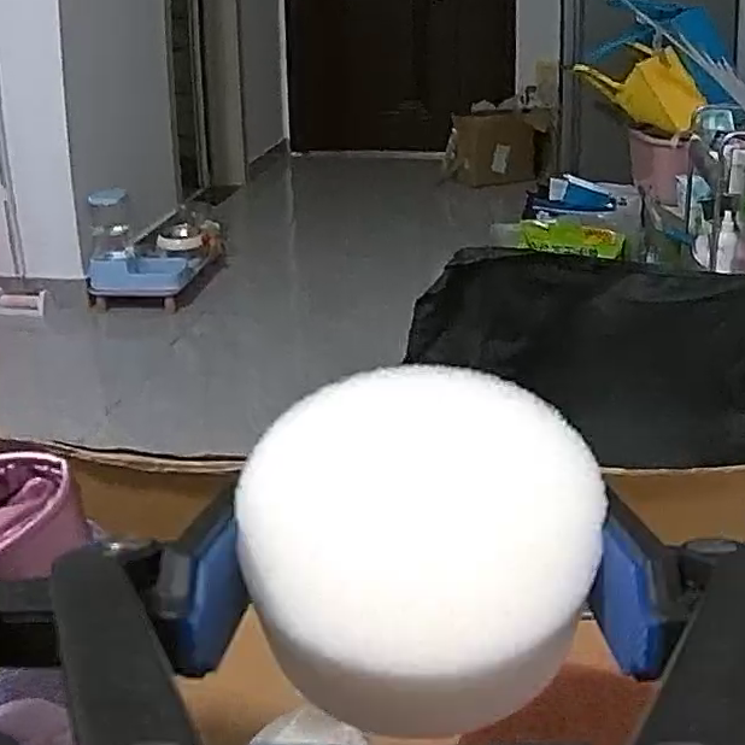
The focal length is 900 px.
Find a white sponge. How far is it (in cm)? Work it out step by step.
Position in the image: (420, 539)
Opposite edges: (239, 560), (602, 541)
Size in the image = sqrt((602 - 239)^2 + (560 - 541)^2) = 363 px
Physical size ≈ 4.6 cm
Depth = focal length * physical size / size in the image = 900 * 4.6 / 363 = 11.4 cm
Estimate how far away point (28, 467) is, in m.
0.199
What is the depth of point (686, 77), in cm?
228.3
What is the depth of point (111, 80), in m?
2.765
